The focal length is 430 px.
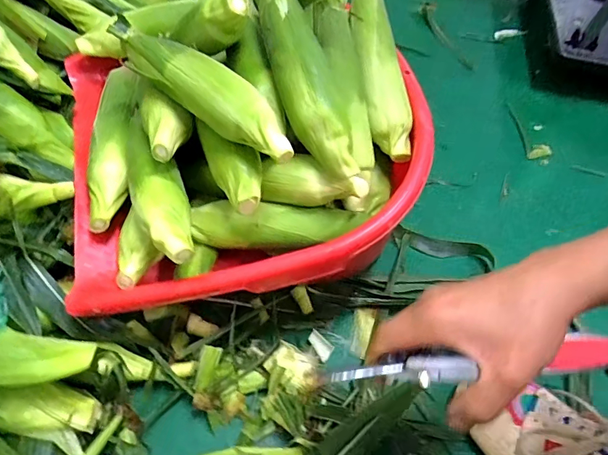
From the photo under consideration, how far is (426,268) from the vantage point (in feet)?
2.222

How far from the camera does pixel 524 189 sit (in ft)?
2.595

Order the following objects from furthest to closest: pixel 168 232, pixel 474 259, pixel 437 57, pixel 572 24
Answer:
1. pixel 437 57
2. pixel 572 24
3. pixel 474 259
4. pixel 168 232

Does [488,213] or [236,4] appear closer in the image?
[236,4]

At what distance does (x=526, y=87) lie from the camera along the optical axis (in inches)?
38.65

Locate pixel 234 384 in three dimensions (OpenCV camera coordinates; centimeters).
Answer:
(-8.3, 18.5, 51.5)

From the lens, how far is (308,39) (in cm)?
45.3

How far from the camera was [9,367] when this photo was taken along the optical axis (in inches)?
15.01

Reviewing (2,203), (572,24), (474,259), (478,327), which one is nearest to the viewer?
(478,327)

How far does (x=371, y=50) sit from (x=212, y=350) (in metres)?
0.404

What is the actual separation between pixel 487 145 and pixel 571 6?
43.5cm

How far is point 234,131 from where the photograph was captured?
40.2 cm

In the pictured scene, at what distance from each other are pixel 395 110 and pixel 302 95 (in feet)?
0.442

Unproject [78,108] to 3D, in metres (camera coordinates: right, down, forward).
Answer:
(-0.317, -0.168, 0.586)

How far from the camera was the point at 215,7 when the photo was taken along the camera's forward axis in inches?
17.30

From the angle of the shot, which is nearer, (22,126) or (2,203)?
(2,203)

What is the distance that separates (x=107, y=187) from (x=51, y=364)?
0.196 m

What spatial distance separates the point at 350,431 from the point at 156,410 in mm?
222

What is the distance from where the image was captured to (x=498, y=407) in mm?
265

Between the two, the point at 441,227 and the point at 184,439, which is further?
the point at 441,227

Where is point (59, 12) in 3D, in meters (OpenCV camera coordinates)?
(-0.373, -0.329, 0.631)

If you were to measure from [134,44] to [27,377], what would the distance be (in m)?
0.348

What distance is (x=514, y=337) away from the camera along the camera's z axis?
0.270 metres
